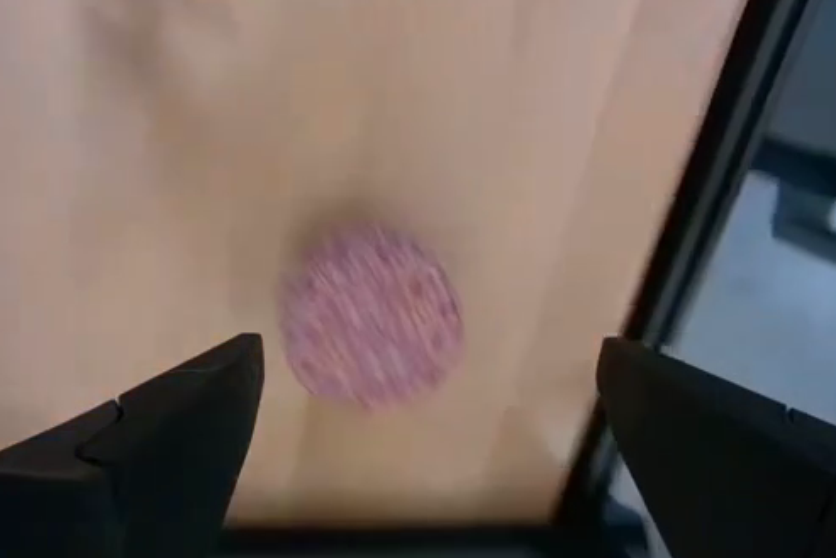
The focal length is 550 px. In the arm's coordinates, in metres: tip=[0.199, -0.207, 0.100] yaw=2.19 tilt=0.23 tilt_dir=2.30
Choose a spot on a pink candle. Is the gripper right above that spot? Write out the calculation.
Pink candle: pixel (370, 316)
Spot straight below the gripper: (357, 249)
Offset right in the picture ≈ 0.003 m
Offset up in the picture ≈ -0.022 m
Picture right, in the arm's axes = (cos(yaw), sin(yaw)) = (cos(2.19), sin(2.19)) = (-0.580, 0.814)
Picture up, in the arm's axes = (-sin(yaw), cos(yaw)) = (-0.814, -0.580)
Move = offset right × picture right + offset up × picture up = 0.003 × (-0.580, 0.814) + (-0.022) × (-0.814, -0.580) = (0.016, 0.015) m
Goal = tip + move = (0.199, -0.207) + (0.016, 0.015) = (0.215, -0.192) m
Length of the move = √(0.016² + 0.015²) = 0.022 m
Lined up (within 0.02 m)? 0.022 ≥ 0.02, so no
